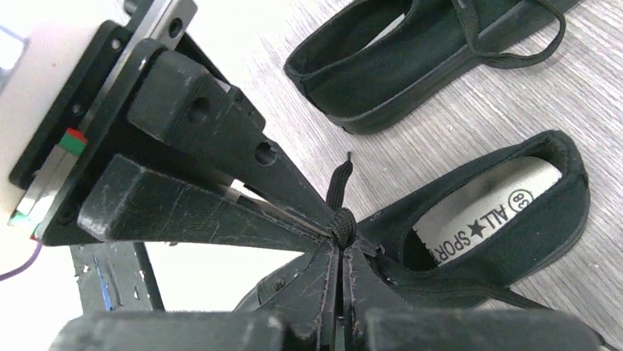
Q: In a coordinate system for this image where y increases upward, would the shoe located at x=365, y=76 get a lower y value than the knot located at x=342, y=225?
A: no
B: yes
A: A
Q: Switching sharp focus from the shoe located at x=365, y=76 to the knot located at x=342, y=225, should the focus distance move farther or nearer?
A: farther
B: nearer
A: B
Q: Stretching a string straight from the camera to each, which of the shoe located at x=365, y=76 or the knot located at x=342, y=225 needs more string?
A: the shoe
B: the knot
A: A
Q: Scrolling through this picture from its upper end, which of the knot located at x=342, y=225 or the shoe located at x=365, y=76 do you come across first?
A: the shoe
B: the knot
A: A
